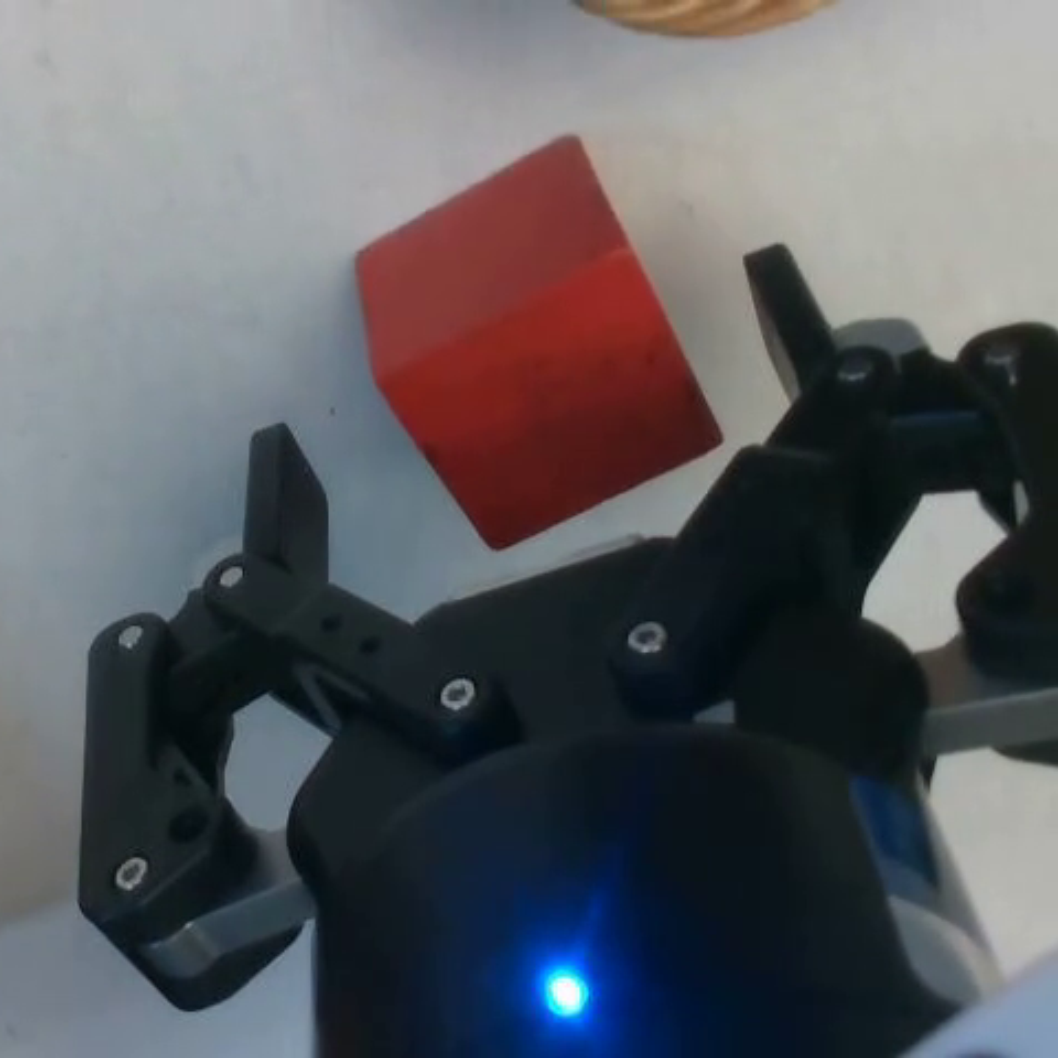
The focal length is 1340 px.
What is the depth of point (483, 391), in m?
0.24
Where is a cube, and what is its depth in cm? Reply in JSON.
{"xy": [532, 340], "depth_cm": 23.2}
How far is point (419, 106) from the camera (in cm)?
25.6
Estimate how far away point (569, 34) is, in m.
0.25
